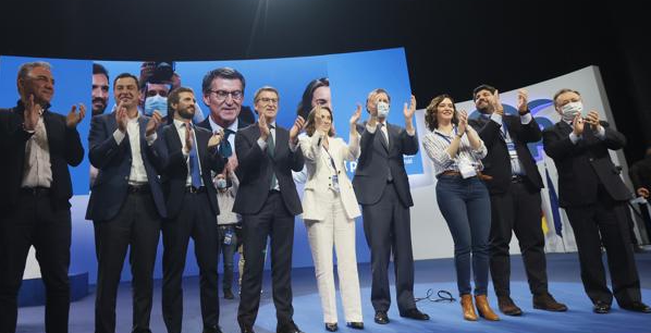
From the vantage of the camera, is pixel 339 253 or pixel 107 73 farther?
pixel 107 73

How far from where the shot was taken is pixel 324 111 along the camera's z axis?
3.30m

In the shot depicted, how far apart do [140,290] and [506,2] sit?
8.15m

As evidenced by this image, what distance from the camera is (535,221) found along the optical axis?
3.45m

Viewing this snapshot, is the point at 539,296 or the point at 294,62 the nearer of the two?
the point at 539,296

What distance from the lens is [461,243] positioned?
10.7 feet

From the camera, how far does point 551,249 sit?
8.09m

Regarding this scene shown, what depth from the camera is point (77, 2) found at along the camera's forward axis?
294 inches

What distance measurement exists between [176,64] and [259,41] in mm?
1937

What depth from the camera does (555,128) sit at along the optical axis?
3.56 m

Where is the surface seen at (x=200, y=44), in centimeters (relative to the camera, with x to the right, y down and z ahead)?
(-251, -246, 854)

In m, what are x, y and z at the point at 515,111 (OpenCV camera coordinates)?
(3.68, -1.06, 8.24)

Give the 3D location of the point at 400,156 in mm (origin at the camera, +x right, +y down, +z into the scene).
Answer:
(637, -88, 3633)

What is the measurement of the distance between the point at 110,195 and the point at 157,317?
1.84m

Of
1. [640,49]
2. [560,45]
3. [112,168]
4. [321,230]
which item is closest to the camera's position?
[112,168]

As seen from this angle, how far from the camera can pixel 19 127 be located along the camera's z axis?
7.16 ft

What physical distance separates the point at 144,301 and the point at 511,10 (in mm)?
8199

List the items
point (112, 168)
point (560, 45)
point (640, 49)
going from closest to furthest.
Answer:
point (112, 168) < point (640, 49) < point (560, 45)

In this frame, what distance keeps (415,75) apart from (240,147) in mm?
6845

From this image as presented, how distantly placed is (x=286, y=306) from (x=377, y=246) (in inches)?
35.1

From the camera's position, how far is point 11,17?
23.8 ft

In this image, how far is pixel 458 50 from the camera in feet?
29.1

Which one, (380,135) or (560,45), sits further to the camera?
(560,45)
